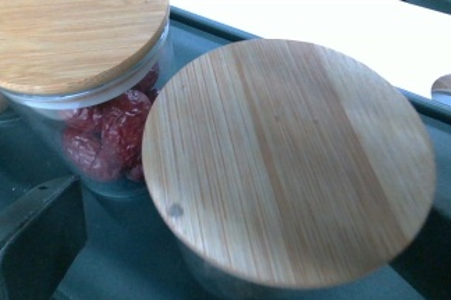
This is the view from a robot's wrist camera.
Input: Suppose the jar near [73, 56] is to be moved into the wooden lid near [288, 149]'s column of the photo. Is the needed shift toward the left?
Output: no
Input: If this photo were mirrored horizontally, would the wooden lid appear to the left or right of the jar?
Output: left
